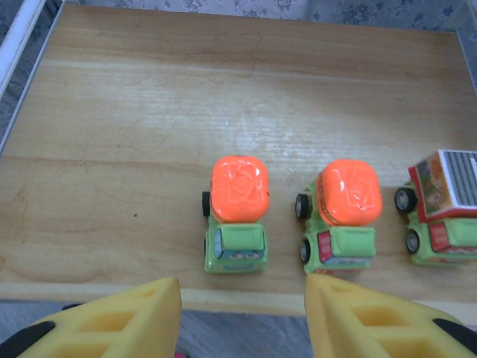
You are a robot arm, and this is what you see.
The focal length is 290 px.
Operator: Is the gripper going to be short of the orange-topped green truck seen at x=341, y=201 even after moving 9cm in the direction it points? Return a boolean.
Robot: False
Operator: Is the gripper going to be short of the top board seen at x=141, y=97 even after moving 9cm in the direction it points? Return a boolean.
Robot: True
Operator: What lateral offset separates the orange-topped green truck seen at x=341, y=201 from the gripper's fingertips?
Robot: 4.2cm to the right
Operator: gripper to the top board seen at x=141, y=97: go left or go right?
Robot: Left
